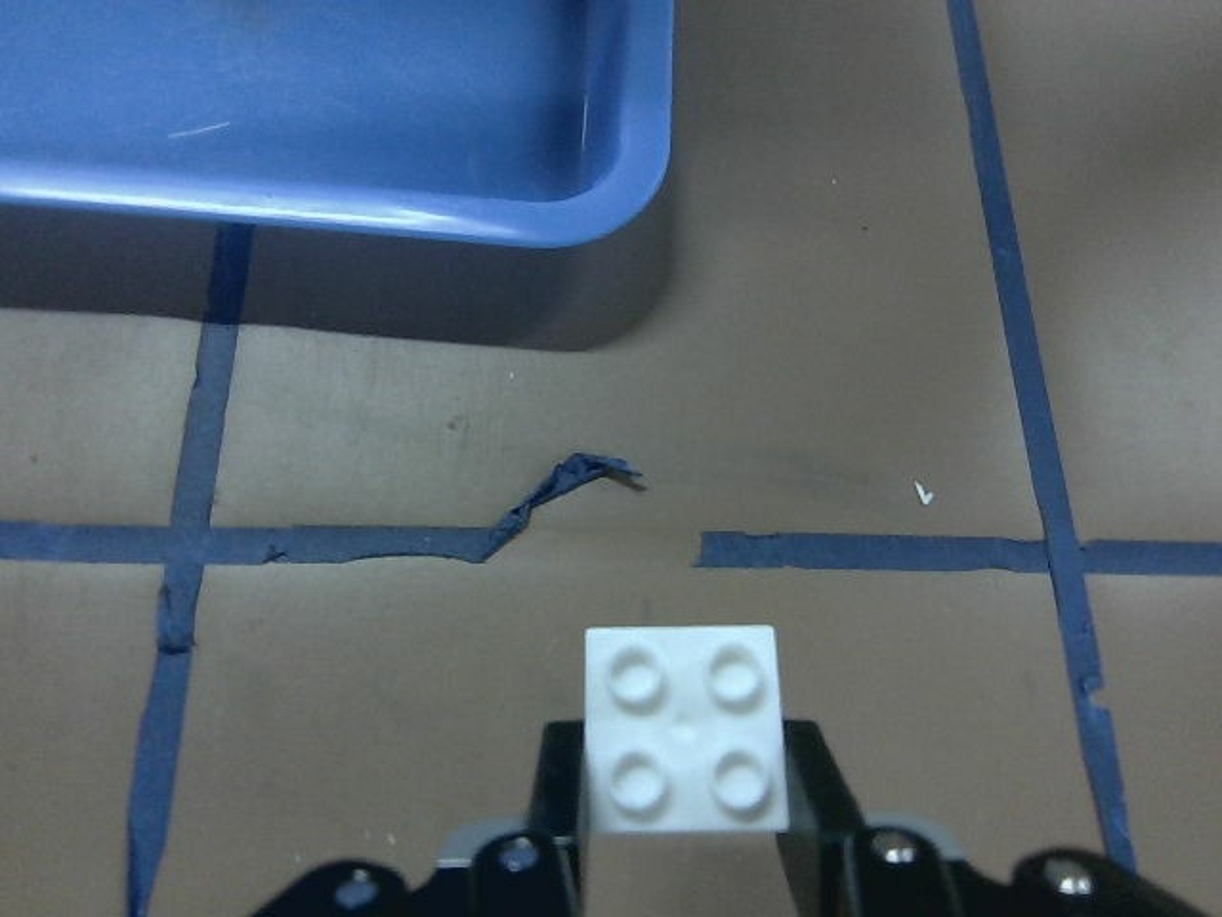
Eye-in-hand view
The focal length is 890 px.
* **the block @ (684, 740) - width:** 3 cm.
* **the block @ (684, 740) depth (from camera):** 14 cm.
